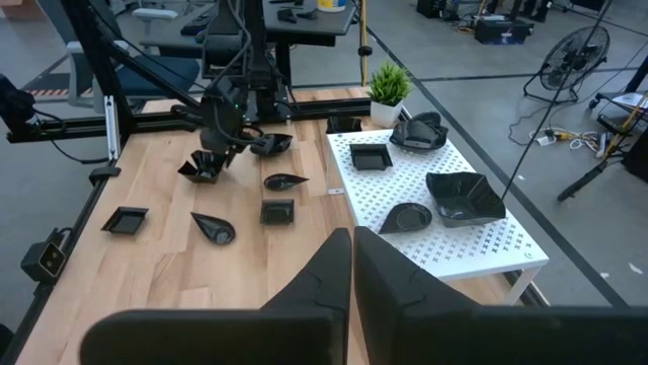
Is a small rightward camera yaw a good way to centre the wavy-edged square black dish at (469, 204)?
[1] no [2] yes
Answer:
2
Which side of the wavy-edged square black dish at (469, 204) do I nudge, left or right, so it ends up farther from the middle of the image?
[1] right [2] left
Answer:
2
